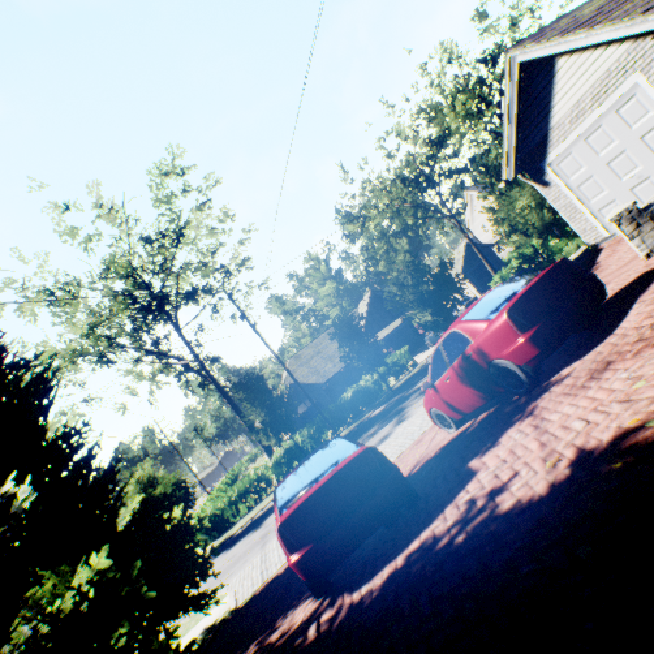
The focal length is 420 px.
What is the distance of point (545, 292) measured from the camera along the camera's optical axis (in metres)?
5.94

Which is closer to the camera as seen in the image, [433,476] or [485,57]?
[433,476]

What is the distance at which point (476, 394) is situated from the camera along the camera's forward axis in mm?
7357

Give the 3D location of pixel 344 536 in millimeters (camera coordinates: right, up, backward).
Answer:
(223, -2571, -5124)

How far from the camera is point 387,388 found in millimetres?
30619

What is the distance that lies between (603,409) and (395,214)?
117ft

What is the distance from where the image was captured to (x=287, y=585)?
8833mm

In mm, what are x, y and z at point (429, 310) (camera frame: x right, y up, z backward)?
(4501, 705, -18148)

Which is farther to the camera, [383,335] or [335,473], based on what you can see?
[383,335]

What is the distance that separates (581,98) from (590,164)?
1.83 metres

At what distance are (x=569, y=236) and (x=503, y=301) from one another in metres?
14.1

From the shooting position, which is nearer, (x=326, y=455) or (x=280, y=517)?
(x=280, y=517)

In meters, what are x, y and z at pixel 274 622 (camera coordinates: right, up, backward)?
(-0.84, -4.78, -6.78)

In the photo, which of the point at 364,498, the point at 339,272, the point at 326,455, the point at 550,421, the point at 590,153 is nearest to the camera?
the point at 550,421

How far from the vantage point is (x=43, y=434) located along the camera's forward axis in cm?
1103

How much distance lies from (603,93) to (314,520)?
39.4 feet

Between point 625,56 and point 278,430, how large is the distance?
73.4 ft

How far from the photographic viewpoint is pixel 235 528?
24.6 meters

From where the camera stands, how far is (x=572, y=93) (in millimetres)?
10843

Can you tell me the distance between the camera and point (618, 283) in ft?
24.0

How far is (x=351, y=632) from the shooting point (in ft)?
13.4

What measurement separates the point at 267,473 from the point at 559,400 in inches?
1034

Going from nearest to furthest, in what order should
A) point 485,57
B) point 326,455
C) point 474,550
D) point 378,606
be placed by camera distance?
point 474,550 < point 378,606 < point 326,455 < point 485,57
